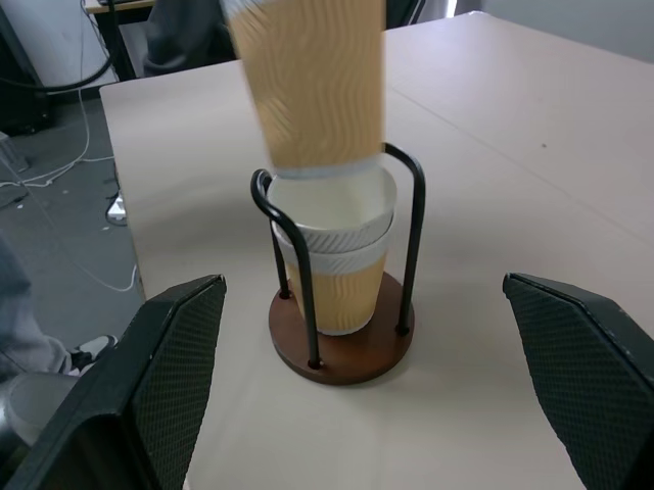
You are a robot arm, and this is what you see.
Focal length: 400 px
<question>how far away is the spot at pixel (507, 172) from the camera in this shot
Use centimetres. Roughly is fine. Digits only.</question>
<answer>43</answer>
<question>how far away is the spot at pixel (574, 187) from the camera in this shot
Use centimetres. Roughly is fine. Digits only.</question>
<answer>41</answer>
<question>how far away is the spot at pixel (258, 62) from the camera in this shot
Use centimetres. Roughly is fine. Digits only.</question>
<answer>16</answer>
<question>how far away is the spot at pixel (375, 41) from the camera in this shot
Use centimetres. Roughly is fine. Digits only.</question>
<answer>16</answer>
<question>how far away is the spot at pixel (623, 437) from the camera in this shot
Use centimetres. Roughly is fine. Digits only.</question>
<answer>6</answer>
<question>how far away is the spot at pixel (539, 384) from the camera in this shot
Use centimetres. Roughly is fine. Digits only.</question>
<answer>9</answer>
